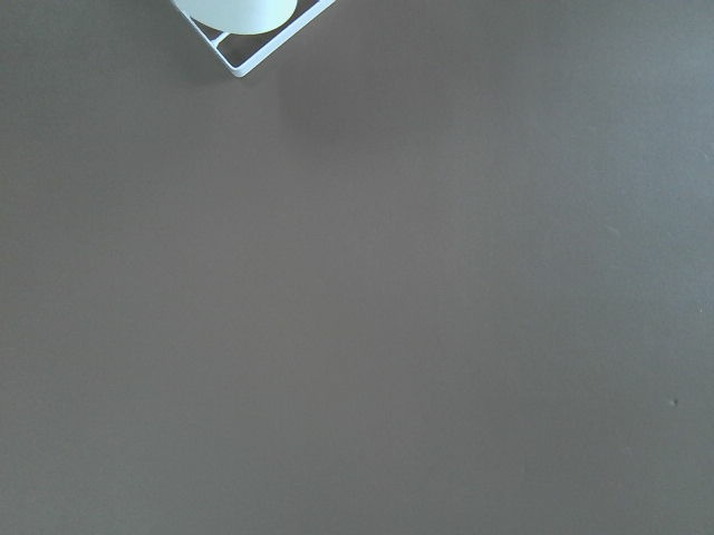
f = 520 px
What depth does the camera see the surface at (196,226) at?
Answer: 371 millimetres
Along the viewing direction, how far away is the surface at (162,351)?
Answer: 369 millimetres
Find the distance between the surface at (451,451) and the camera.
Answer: 377 millimetres
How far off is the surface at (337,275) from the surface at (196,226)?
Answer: 106 millimetres
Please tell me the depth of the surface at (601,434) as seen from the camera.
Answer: 382 millimetres
